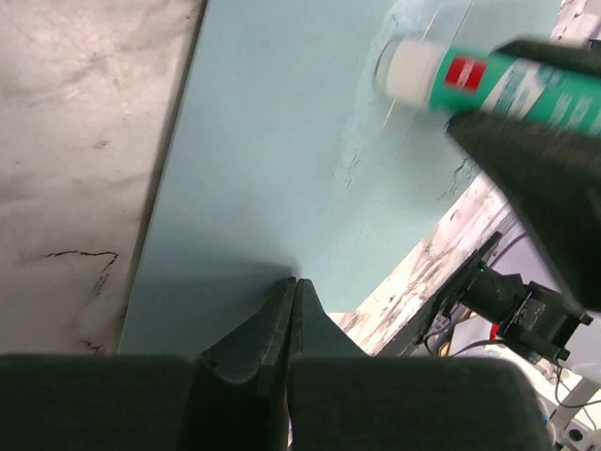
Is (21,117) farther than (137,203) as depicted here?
No

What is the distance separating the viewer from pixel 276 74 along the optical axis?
0.300 feet

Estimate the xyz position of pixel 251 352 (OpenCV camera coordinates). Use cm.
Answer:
(-1.0, 2.5, 8.0)

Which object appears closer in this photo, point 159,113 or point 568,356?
point 159,113

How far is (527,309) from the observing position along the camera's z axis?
47.5 cm

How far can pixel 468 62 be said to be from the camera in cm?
10.8

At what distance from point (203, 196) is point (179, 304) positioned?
3.3 centimetres

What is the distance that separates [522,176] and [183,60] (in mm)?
92

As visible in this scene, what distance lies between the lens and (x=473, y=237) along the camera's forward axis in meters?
0.446

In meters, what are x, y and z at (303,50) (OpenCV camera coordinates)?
(0.001, -0.040, 0.094)

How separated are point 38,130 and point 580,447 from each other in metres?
1.023

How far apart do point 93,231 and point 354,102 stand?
8.0 cm

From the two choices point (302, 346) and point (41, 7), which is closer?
point (41, 7)

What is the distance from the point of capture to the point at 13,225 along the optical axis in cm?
6.6

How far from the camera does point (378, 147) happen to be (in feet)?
0.481

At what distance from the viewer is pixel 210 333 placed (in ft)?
0.422

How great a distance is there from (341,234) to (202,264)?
2.75 inches

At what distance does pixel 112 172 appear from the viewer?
75 mm

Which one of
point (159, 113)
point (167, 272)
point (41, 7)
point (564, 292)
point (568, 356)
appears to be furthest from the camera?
point (568, 356)

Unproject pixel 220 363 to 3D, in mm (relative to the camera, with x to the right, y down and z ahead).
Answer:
(-14, 25, 73)

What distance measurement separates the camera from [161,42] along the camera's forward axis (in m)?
0.069

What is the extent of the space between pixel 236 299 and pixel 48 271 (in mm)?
62

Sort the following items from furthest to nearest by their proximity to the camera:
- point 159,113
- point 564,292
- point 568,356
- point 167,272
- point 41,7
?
point 568,356, point 564,292, point 167,272, point 159,113, point 41,7
